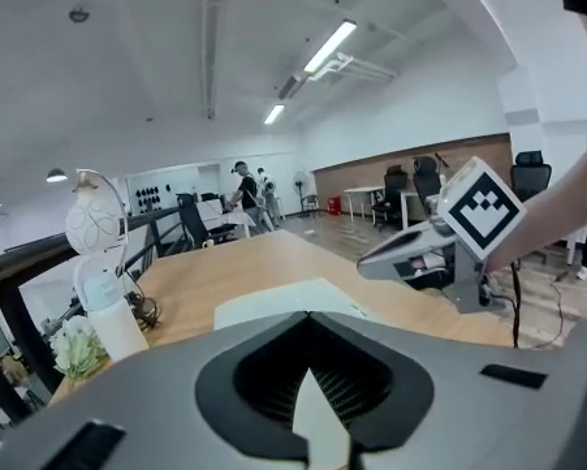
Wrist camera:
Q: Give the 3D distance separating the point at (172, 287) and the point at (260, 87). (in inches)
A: 181.7 in
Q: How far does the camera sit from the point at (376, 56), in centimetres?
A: 248.0 cm
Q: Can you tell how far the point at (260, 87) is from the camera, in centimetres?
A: 369.5 cm
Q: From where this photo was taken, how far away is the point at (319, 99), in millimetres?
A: 4201 mm
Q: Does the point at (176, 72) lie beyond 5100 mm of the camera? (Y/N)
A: N
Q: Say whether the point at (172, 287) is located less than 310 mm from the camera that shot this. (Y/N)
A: N
